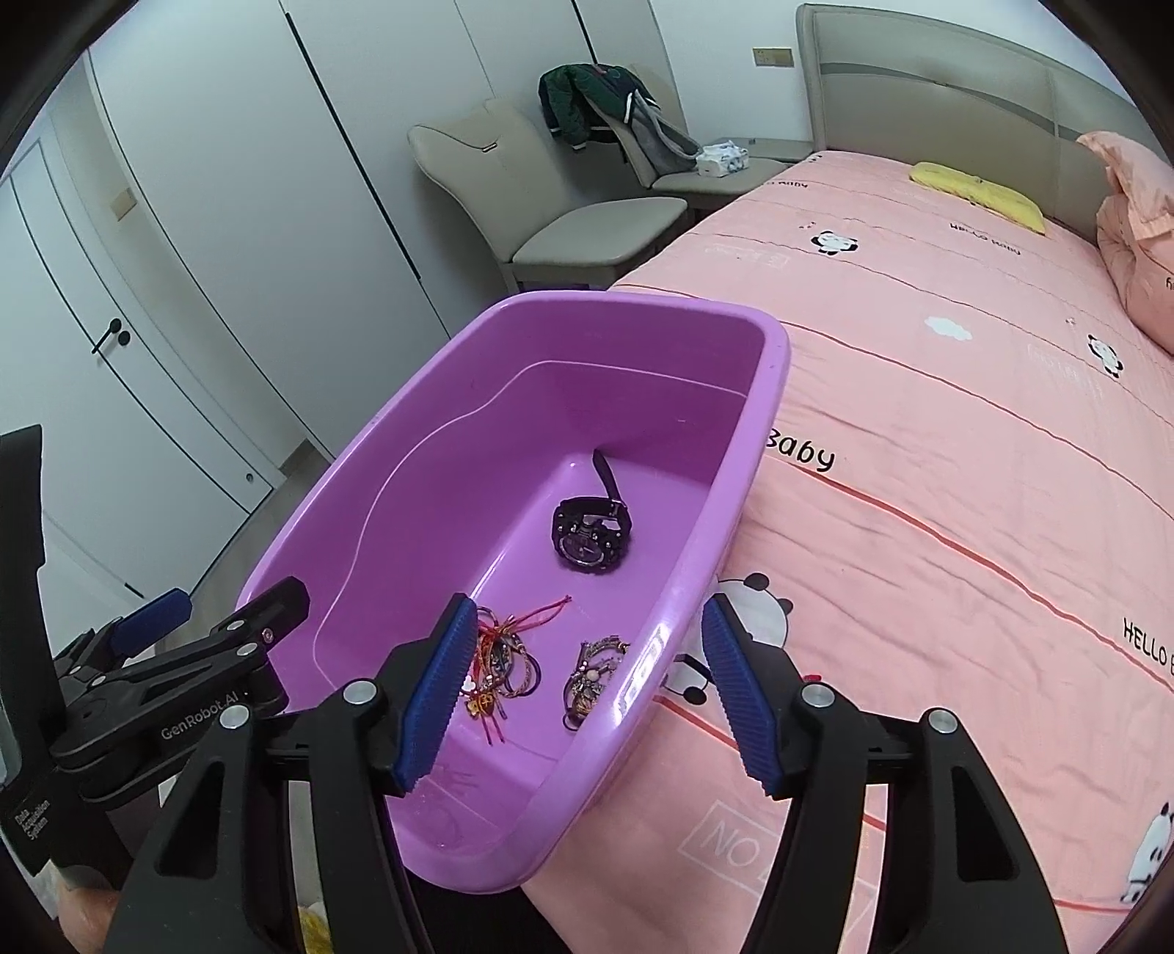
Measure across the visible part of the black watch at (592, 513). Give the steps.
Physical size ≈ 6.5 cm
Endpoints: (569, 498), (630, 539)
Size in the image = √((630 − 569)² + (539 − 498)²) = 73 px
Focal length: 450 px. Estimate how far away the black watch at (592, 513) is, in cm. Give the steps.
Depth = focal length × physical size ÷ size in the image = 450 × 6.5 ÷ 73 = 40.1 cm
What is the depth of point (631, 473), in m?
0.446
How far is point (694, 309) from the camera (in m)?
0.286
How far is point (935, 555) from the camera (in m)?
0.307
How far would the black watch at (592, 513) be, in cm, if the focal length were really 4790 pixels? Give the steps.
Depth = focal length × physical size ÷ size in the image = 4790 × 6.5 ÷ 73 = 426.5 cm
